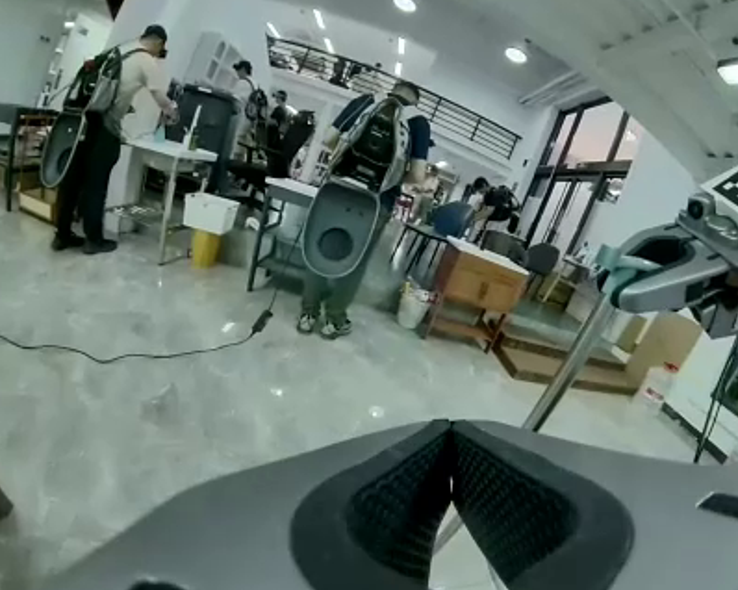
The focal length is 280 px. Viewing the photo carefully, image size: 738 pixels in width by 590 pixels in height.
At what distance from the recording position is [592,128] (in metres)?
4.043

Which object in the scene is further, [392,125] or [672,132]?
[672,132]

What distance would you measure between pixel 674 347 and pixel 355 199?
3.294 m

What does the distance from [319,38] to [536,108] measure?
242.21 inches

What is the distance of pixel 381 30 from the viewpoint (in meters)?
5.443

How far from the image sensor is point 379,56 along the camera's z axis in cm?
605.4

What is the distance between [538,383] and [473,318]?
81.6 centimetres

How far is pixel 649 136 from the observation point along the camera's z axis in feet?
7.690

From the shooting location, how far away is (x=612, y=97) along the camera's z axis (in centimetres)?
159.0

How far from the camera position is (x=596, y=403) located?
171.9 cm

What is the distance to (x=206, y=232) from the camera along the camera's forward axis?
6.433ft

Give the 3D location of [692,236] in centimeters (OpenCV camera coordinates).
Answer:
(28.4, -5.3, 14.2)

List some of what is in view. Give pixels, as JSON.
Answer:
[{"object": "black cable", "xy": [115, 355]}]

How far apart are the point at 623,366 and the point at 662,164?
2.785 metres

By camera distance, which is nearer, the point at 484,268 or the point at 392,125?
the point at 392,125

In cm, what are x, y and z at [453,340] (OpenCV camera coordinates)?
(67.9, 38.0, 220.6)

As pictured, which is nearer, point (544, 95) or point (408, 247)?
point (408, 247)

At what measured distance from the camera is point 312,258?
4.421ft
